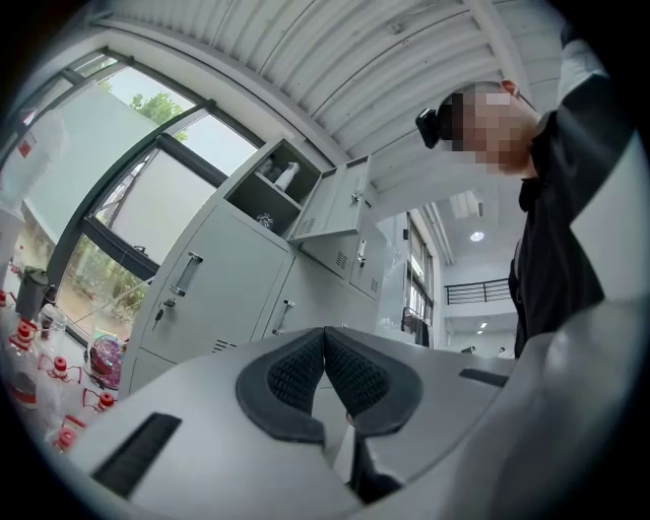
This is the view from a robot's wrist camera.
Query: depth of the surface at <298, 260>
[millimetres]
Result: 524 millimetres
Query: Farther one, the surface at <314, 124> or the surface at <274, 187>?
Result: the surface at <314, 124>
Query: What's the z-distance of the surface at <222, 181> from the camera? [millimetres]
Result: 1001 millimetres
Query: Distance from camera: which is greater, the surface at <401, 246> or the surface at <443, 234>?
Result: the surface at <443, 234>
